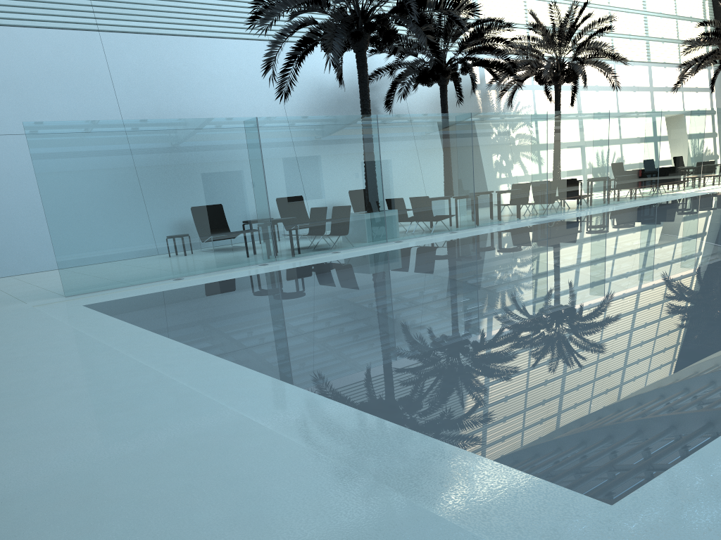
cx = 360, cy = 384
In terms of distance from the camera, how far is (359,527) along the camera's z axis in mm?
2410

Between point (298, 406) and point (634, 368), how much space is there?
222 centimetres

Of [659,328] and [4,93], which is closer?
[659,328]

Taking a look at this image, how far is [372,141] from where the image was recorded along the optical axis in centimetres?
1292

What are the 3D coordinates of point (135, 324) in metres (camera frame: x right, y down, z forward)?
(-2.68, -0.71, 7.30)

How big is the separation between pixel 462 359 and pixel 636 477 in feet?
6.87

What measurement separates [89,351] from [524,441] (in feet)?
14.7

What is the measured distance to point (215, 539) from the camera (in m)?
2.42

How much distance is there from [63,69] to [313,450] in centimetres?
1633

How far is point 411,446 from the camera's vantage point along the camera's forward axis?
3179 mm

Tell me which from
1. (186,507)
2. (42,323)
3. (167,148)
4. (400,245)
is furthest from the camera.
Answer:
(400,245)

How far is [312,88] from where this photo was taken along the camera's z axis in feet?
63.7

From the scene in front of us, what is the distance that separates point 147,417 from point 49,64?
15.3m

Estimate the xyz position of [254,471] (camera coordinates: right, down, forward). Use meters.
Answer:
(-0.52, 0.43, 2.99)

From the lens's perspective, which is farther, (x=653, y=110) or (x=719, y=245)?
(x=653, y=110)

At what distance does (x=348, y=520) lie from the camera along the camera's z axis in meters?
2.47

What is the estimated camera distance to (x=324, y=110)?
19.7m

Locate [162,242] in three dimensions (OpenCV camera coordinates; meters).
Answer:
(-3.46, -2.47, 10.73)

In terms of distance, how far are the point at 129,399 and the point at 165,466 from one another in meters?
1.37

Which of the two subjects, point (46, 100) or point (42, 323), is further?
point (46, 100)

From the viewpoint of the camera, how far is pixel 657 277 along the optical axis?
7019 mm

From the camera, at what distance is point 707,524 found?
2255 millimetres

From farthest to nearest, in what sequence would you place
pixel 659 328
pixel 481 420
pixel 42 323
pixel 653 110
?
pixel 653 110
pixel 42 323
pixel 659 328
pixel 481 420
